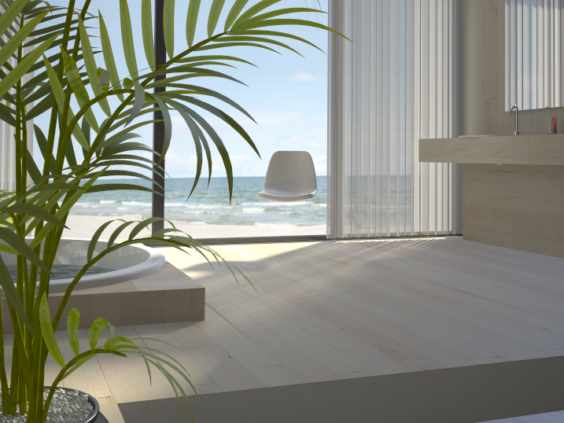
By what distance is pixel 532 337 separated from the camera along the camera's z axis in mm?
2563

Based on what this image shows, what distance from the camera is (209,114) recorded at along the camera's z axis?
597 inches

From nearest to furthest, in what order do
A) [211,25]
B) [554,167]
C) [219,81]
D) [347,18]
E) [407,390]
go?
[211,25] → [407,390] → [554,167] → [347,18] → [219,81]

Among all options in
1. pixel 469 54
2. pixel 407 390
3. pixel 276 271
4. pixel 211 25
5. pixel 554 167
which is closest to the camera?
pixel 211 25

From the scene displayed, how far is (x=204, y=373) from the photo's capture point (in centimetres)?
209

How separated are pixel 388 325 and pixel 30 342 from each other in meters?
1.85

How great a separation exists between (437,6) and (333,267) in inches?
101

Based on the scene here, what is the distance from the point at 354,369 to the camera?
2.16 m

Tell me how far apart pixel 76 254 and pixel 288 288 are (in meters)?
1.28

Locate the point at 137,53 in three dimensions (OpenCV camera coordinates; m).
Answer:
(-3.13, -3.41, 14.69)

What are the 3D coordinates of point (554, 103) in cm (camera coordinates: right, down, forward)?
(183, -73, 469)

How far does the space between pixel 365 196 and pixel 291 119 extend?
10.3 metres

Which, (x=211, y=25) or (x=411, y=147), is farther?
(x=411, y=147)

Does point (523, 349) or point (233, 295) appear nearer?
point (523, 349)

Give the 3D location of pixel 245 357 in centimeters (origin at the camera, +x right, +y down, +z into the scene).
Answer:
(-12, 46, 225)

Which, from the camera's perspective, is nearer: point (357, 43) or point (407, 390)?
point (407, 390)

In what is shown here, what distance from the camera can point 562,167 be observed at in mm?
4512

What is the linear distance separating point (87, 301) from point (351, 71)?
3.17m

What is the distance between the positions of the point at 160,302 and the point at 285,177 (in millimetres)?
2305

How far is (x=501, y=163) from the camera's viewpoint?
189 inches

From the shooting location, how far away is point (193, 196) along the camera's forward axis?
50.0 feet

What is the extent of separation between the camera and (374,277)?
3758 mm

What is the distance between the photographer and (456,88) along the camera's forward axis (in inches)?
218
